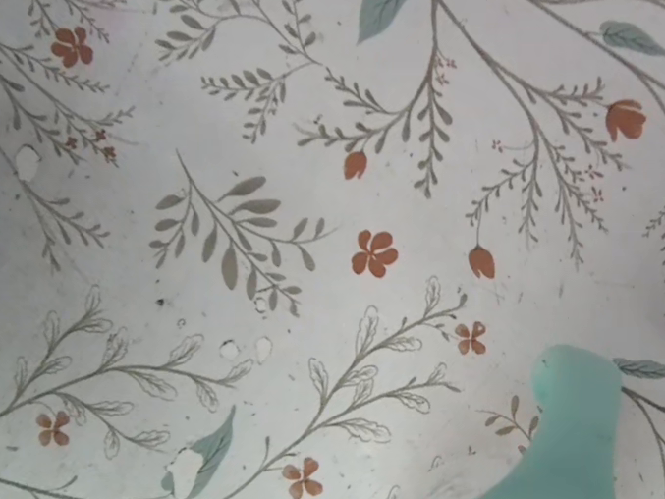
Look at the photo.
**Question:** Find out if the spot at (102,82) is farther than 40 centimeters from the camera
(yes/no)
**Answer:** no

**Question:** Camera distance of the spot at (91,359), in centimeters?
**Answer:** About 26.1 centimeters from the camera.

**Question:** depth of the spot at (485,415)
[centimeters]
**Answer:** 22.9 centimeters.

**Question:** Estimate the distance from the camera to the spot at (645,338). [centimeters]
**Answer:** Roughly 22.3 centimeters from the viewpoint.

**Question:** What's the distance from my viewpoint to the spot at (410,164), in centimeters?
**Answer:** 25.4 centimeters from the camera.

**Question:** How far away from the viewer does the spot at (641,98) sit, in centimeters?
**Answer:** The spot at (641,98) sits about 24.2 centimeters away.

